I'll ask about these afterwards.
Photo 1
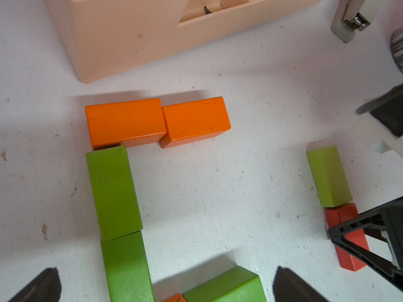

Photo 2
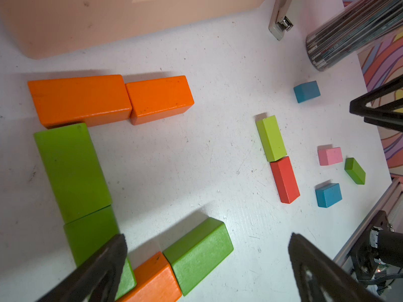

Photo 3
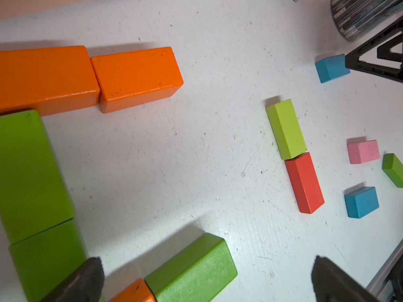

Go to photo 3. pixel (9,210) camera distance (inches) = 4.3
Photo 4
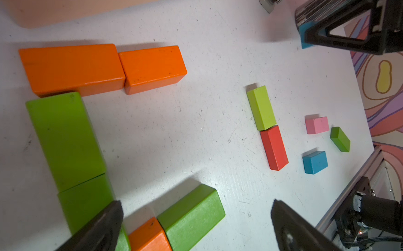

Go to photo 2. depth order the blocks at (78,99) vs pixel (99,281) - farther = blocks at (78,99)
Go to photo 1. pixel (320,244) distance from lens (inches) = 10.1
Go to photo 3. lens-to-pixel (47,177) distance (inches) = 4.6
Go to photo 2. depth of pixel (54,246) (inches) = 5.1
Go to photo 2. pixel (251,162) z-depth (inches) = 9.1
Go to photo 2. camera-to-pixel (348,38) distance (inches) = 11.7
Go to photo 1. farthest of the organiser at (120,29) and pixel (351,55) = pixel (351,55)
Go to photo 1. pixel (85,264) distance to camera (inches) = 6.1
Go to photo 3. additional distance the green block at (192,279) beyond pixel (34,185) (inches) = 1.4
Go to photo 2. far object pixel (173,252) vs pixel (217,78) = pixel (217,78)
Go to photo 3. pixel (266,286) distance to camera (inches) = 8.4
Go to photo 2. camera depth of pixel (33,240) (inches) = 4.9
